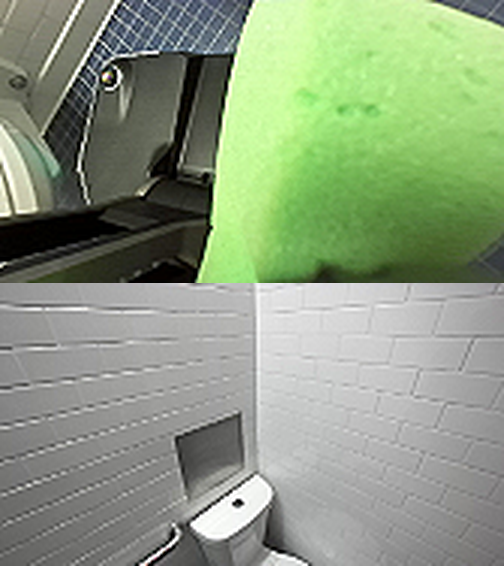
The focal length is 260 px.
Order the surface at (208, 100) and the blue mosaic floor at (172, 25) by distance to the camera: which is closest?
That's the surface at (208, 100).
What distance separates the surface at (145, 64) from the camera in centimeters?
Looks like 53.6 centimeters.
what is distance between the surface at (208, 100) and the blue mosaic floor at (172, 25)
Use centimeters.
That's roughly 46.6 centimeters.
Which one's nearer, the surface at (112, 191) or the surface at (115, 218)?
The surface at (115, 218) is closer to the camera.
